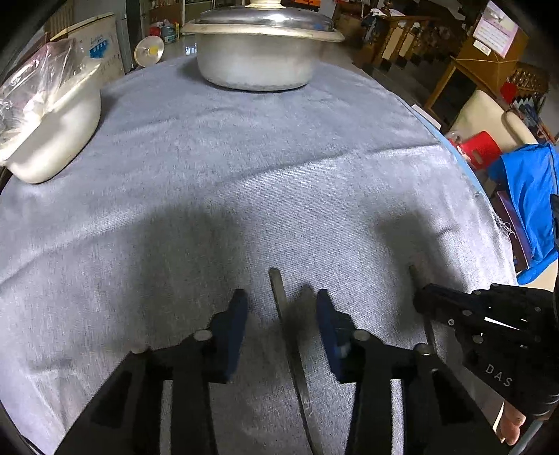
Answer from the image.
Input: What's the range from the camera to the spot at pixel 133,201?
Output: I'd say 141 mm.
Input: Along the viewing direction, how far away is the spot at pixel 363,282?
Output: It's about 143 mm away.
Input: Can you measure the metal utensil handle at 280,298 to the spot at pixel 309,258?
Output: roughly 34 mm
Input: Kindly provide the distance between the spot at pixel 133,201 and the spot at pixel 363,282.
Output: Somewhere around 187 mm.
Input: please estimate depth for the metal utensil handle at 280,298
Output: Depth: 130 mm.
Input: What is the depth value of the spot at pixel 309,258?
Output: The depth is 144 mm.
